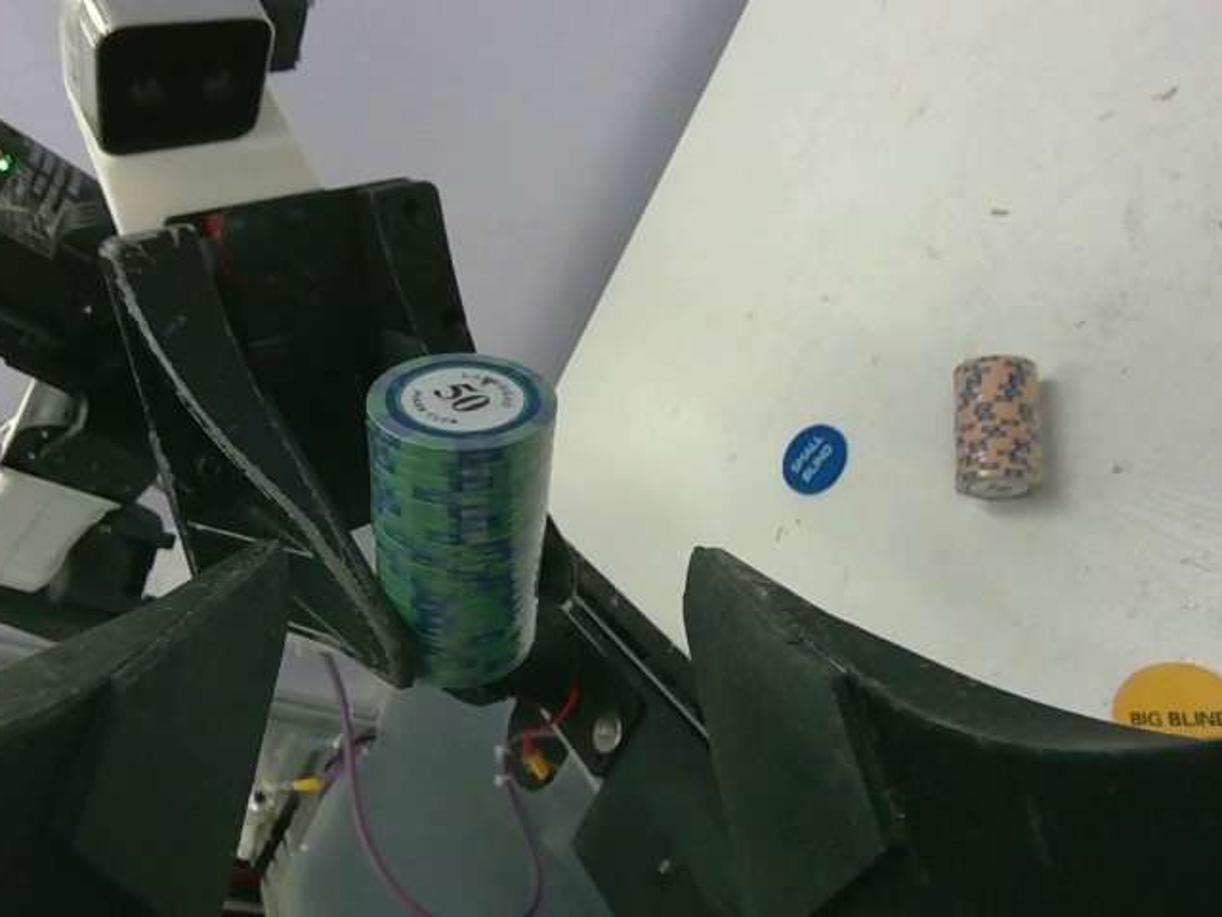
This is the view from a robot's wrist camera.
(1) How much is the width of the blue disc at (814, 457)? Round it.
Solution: 0.04 m.
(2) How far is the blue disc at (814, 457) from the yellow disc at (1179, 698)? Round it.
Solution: 0.25 m.
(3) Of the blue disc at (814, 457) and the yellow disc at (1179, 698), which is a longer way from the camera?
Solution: The blue disc.
